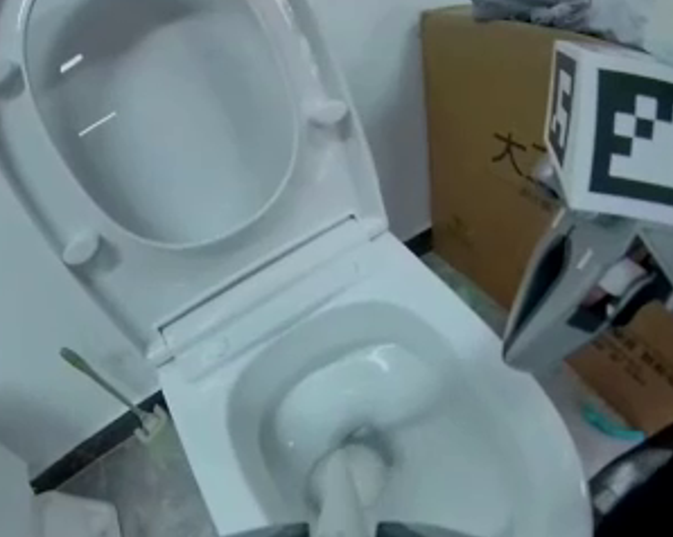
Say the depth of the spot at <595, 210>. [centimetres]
About 12.8 cm.

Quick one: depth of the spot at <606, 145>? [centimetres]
About 11.9 cm.

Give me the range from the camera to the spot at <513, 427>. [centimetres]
About 27.5 cm.

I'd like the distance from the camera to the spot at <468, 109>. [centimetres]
About 67.7 cm.

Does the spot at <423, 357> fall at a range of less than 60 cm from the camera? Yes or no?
Yes.

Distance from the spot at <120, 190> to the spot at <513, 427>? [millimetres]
About 492 mm.

